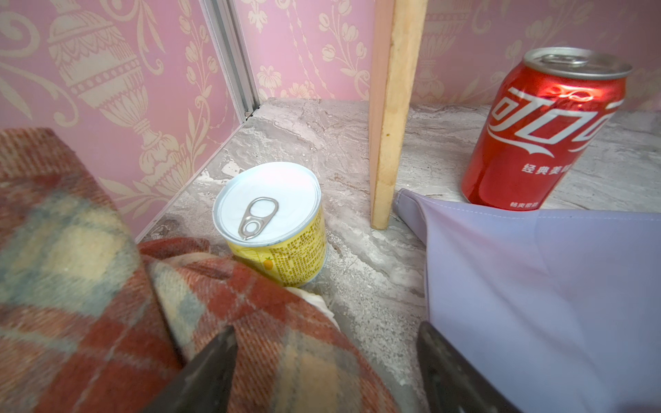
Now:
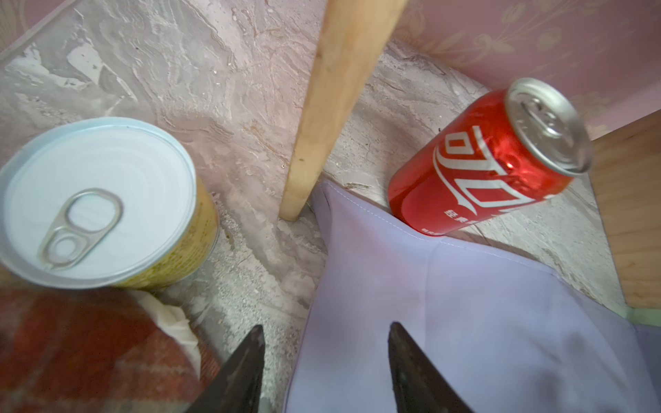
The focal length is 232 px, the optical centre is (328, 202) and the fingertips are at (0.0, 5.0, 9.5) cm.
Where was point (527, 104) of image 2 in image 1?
[545, 59]
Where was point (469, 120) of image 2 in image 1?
[504, 89]
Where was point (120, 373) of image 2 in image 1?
[289, 313]
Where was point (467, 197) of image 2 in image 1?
[534, 142]
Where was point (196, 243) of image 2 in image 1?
[320, 235]
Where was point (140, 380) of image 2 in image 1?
[302, 323]
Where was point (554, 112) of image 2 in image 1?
[571, 56]
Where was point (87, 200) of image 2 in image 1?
[259, 203]
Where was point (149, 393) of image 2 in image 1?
[311, 333]
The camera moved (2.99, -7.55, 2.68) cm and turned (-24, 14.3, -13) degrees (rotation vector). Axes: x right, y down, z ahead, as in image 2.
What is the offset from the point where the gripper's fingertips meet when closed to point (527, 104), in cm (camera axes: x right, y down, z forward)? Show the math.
Same point in image 1: (545, 59)
Lens distortion: small
With the camera's turn undone = (545, 59) rotated by (24, -14.3, 13) degrees = (544, -5)
Parallax in y = -5 - 104 = -109 px
Pixels from centre = -5 - 202 = -207 px
Depth = (focal length · move down - pixels from centre · move ahead) / parallax = (232 · (-7.55) - (-207) · 2.68) / (-109) = (-1751.6 - (-554.76)) / (-109) = -1196.84 / (-109) = 11.0 cm
Right of the camera ≈ 9.5 cm
Down from the camera ≈ -4.4 cm
From the fingertips = (right, down, depth) - fingertips = (9.5, -4.4, 11.0) - (0.0, 5.0, 9.5) = (9.5, -9.4, 1.5) cm
Would closing now pinch that exact spot? no
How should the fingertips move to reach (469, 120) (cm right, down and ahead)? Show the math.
Same point in image 1: (504, 89)
Lens distortion: small
With the camera's turn undone = (504, 89) rotated by (24, -14.3, 13) degrees = (493, 17)
Parallax in y = 17 - 120 = -103 px
Pixels from centre = 17 - 202 = -185 px
Depth = (focal length · move down - pixels from centre · move ahead) / parallax = (232 · (-7.55) - (-185) · 2.68) / (-103) = (-1751.6 - (-495.8)) / (-103) = -1255.8 / (-103) = 12.2 cm
Right of the camera ≈ 7.5 cm
Down from the camera ≈ -4.0 cm
From the fingertips = (right, down, depth) - fingertips = (7.5, -4.0, 12.2) - (0.0, 5.0, 9.5) = (7.5, -9.0, 2.7) cm
Would closing now pinch that exact spot? no
